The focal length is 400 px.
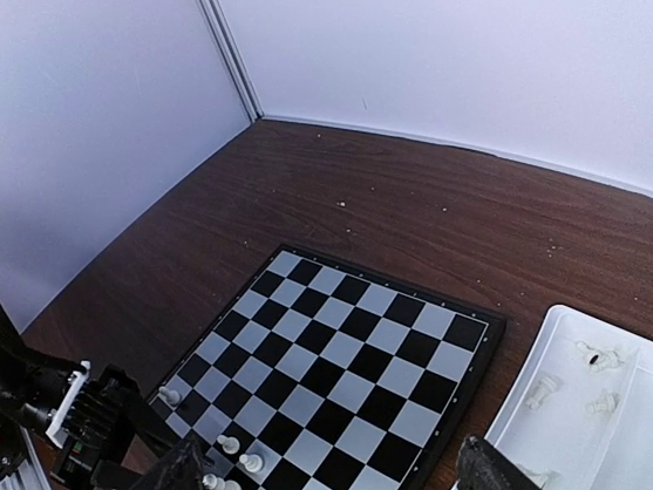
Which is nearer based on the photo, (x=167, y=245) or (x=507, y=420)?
(x=507, y=420)

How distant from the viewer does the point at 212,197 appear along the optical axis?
648 millimetres

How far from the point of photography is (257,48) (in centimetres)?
72.8

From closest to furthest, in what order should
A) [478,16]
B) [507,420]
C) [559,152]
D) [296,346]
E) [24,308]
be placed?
[507,420]
[296,346]
[478,16]
[559,152]
[24,308]

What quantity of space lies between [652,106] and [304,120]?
610mm

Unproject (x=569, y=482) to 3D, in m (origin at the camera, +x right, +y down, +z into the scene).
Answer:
(0.185, 0.180, 0.227)

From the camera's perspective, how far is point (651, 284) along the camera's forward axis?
317mm

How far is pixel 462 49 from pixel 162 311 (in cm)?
53.5

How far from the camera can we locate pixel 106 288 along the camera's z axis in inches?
21.83

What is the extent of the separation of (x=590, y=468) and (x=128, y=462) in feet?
1.41

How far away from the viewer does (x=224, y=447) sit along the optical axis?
31.1cm

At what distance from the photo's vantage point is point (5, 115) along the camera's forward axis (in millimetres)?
476

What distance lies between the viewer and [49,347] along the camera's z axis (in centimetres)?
49.5

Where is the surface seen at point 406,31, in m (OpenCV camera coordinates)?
(0.116, -0.310, 0.514)

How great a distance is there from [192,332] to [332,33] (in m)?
0.51

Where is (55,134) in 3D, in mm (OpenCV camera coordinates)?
(-465, -191, 558)

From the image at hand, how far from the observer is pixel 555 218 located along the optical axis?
16.44 inches

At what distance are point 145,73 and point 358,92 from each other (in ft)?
1.32

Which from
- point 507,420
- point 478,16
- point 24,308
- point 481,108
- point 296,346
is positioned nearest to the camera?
point 507,420

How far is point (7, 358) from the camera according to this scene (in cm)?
19.7

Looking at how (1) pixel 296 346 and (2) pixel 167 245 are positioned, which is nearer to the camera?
(1) pixel 296 346

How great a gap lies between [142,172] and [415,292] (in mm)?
586

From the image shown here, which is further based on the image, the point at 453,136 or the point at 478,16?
the point at 453,136
